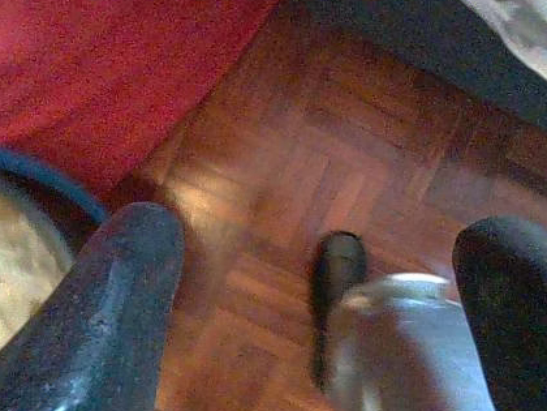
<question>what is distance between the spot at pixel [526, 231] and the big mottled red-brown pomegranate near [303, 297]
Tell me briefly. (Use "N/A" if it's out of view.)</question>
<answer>N/A</answer>
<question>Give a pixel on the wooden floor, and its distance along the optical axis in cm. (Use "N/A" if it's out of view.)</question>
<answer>[292, 225], 65.2 cm</answer>
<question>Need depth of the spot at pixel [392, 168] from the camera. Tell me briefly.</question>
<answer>Looks like 65.0 cm.</answer>
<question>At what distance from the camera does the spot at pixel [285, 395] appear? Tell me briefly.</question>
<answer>Depth: 65.4 cm.</answer>
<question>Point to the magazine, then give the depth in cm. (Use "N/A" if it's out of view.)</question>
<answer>N/A</answer>
